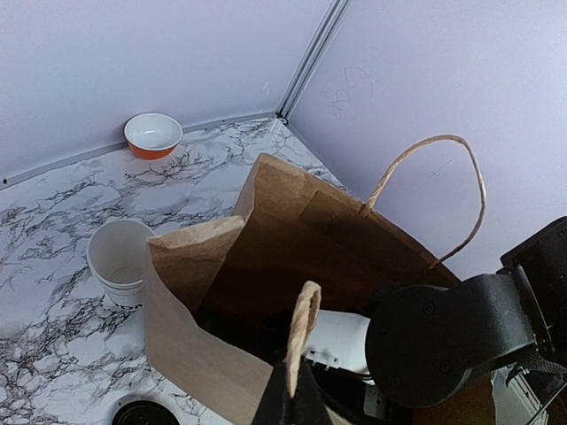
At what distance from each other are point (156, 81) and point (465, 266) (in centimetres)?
81.7

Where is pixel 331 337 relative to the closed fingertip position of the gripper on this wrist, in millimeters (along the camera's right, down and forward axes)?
(29, 31, 106)

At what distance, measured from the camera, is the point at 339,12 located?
0.63 meters

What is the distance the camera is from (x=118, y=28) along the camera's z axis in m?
0.37

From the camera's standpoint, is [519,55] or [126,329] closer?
[126,329]

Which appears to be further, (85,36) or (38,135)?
(38,135)

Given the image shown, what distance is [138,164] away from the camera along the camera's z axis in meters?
0.54

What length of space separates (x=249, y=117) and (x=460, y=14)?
586mm

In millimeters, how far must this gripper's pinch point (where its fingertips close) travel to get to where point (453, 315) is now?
68

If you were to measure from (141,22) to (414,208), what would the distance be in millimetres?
718

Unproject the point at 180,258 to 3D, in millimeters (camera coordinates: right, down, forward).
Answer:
(-64, 24, 169)

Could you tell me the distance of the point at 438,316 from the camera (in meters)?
0.11

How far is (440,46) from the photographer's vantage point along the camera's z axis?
0.52 metres

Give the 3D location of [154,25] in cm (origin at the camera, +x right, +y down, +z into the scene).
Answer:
(-23.4, -33.6, 41.1)

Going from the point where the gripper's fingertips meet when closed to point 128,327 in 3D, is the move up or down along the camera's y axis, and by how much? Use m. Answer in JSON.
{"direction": "down", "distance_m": 0.101}

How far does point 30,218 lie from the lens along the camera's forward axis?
1.233 ft

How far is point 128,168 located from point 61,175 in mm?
138

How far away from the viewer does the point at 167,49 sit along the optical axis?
1.545 ft

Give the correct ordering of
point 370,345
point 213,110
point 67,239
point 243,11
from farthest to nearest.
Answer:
point 213,110 → point 243,11 → point 67,239 → point 370,345

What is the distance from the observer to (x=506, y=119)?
48.2cm

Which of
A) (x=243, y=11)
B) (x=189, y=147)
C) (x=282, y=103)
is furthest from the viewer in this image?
(x=282, y=103)

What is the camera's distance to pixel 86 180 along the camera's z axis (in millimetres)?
465

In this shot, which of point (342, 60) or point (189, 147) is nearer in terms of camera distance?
point (189, 147)

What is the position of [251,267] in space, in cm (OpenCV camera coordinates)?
(-3.9, 5.2, 30.8)

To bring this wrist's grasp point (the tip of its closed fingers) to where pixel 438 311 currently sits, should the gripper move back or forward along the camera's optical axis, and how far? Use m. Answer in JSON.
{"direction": "forward", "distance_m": 0.018}

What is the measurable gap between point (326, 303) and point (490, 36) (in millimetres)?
604

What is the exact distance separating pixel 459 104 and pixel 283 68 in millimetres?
453
